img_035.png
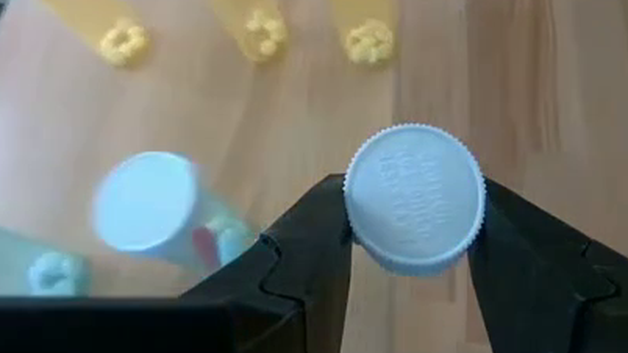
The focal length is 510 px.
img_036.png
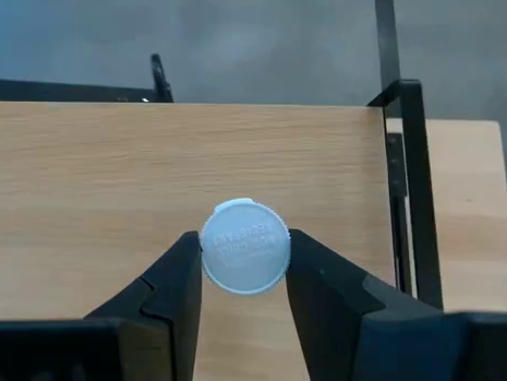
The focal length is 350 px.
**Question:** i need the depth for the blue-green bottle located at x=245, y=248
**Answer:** 96mm

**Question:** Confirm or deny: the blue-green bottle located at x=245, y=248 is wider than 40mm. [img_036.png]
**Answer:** No

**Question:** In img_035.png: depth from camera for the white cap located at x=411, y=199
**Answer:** 90mm

